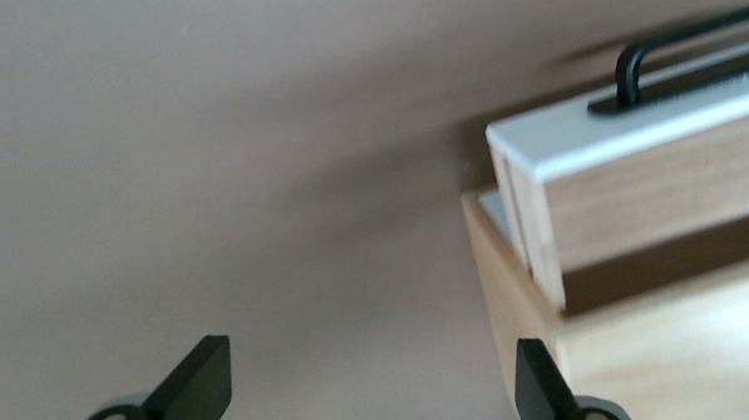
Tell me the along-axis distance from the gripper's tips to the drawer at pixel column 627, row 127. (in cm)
10.3 cm.
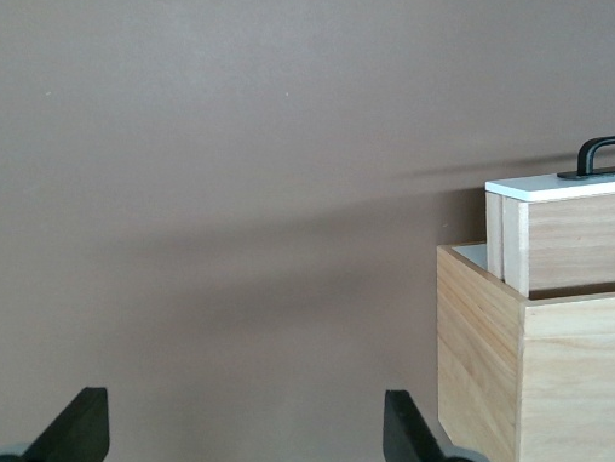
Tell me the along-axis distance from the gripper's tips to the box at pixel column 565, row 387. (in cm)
24.7 cm.
